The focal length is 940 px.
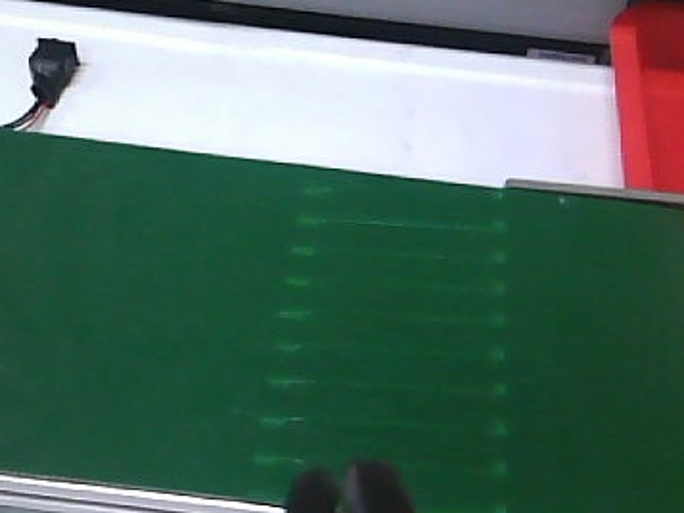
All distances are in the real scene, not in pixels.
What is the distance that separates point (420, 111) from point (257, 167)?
0.517 ft

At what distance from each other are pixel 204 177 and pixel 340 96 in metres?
0.161

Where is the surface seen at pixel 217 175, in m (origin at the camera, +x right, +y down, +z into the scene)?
(-0.049, -0.032, 0.373)

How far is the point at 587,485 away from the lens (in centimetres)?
29.7

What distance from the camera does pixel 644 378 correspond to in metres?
0.324

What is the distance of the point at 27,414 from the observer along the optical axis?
0.304m

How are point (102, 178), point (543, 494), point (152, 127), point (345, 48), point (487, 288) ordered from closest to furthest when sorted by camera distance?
point (543, 494), point (487, 288), point (102, 178), point (152, 127), point (345, 48)

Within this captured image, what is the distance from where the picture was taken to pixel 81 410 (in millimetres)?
306

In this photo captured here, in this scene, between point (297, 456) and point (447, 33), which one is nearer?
point (297, 456)

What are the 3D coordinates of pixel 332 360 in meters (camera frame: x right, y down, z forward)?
(-0.003, 0.036, 0.322)

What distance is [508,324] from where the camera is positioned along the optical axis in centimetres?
33.5

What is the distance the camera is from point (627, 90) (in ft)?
1.570

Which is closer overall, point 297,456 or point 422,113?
point 297,456

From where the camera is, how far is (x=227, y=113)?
50.1 cm

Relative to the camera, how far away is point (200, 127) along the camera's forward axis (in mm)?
493

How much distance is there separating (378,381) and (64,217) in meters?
0.136

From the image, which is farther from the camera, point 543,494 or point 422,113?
point 422,113

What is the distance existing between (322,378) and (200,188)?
3.86 inches

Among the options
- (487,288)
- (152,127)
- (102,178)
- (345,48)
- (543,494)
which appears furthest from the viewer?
(345,48)

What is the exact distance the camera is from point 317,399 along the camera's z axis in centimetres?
31.2

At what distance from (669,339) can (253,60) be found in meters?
0.291

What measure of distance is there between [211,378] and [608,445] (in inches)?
5.20

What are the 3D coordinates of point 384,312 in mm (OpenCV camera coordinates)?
(15, 20, 336)
